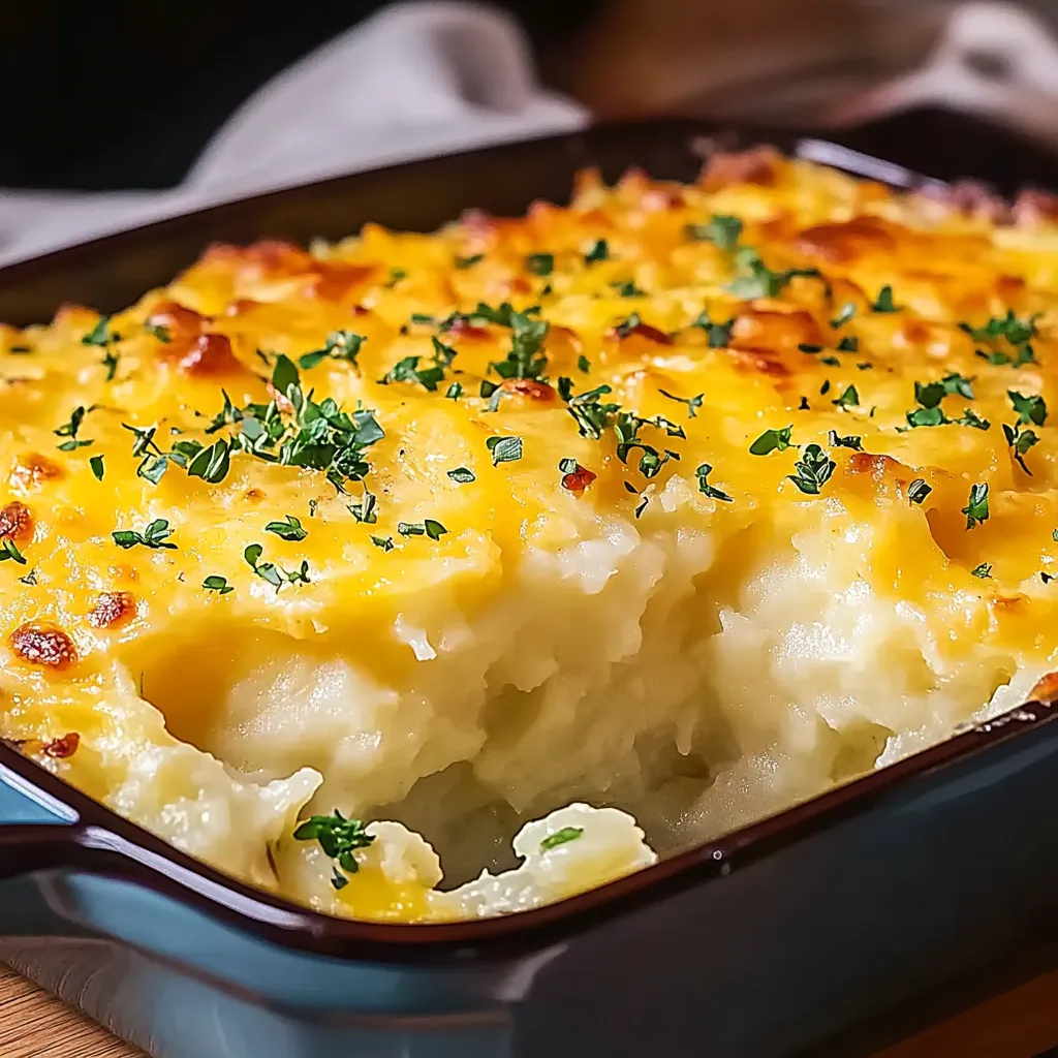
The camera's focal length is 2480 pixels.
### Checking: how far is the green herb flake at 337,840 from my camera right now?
roughly 44 cm

